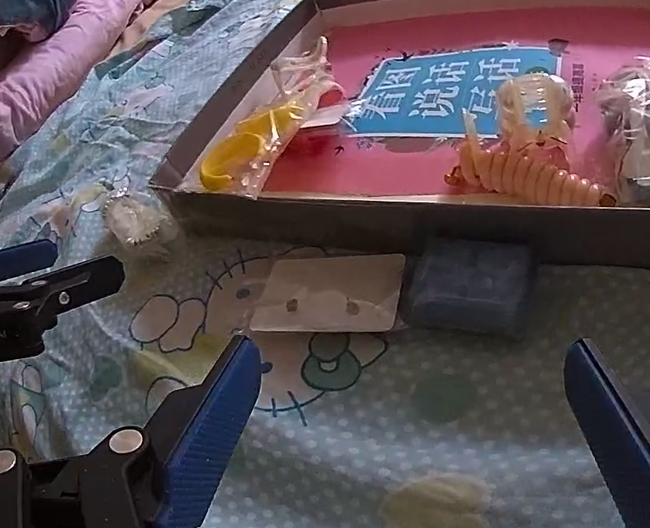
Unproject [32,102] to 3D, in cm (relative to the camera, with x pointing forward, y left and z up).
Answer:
(52.6, 40.5, 19.9)

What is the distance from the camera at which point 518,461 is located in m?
0.135

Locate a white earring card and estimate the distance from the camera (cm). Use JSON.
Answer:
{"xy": [332, 304], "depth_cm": 19.2}

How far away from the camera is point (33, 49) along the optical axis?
550 mm

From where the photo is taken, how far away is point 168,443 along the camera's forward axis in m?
0.085

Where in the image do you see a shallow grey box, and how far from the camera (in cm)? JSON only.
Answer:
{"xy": [637, 239], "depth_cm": 13.8}

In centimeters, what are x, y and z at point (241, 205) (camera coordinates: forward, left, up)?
(21.9, 3.9, 2.7)

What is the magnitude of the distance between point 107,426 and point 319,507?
12.4 cm

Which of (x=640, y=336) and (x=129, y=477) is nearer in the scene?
(x=129, y=477)

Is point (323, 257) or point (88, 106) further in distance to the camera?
point (88, 106)

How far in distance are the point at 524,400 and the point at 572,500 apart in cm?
4.0

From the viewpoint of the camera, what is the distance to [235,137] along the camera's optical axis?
9.14 inches

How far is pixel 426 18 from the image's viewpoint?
0.321m

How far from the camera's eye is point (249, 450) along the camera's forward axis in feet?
0.557

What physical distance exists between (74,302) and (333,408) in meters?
0.124

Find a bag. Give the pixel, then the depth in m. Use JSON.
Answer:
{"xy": [229, 158], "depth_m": 0.225}

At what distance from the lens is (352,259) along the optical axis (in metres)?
0.206

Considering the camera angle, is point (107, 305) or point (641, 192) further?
point (107, 305)

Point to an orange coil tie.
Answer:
[532, 177]

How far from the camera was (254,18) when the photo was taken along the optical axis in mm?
473
